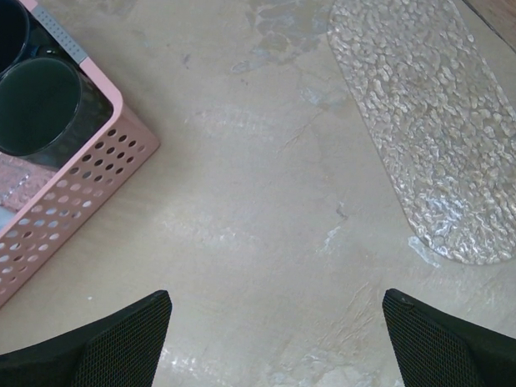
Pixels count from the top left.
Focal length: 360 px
From the image, the width of the dark mug at (46, 108) is estimated at 90 mm.
